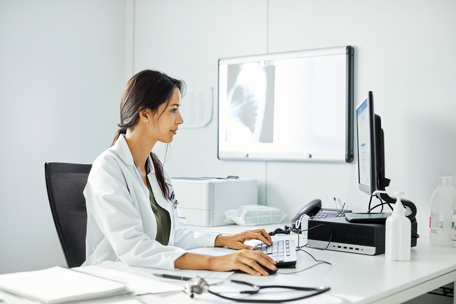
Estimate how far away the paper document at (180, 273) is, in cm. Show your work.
Edge pixels: (126, 270), (230, 276)
Actual size ~ 27.6 cm
Size in pixels = sqrt((230 - 126)**2 + (276 - 270)**2) = 104 px
Focal length ~ 450 px
Depth = focal length * actual size / size in pixels = 450 * 27.6 / 104 = 119.4 cm
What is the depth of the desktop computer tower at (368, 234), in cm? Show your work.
Edge pixels: (307, 233), (417, 239)
Actual size ~ 37.8 cm
Size in pixels = sqrt((417 - 307)**2 + (239 - 233)**2) = 110 px
Depth = focal length * actual size / size in pixels = 450 * 37.8 / 110 = 154.6 cm
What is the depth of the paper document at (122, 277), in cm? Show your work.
Edge pixels: (73, 268), (168, 292)
Actual size ~ 24.1 cm
Size in pixels = sqrt((168 - 73)**2 + (292 - 268)**2) = 98 px
Depth = focal length * actual size / size in pixels = 450 * 24.1 / 98 = 110.7 cm
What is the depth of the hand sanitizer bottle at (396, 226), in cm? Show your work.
Edge pixels: (398, 191), (397, 261)
Actual size ~ 21.5 cm
Size in pixels = sqrt((398 - 397)**2 + (261 - 191)**2) = 70 px
Depth = focal length * actual size / size in pixels = 450 * 21.5 / 70 = 138.2 cm
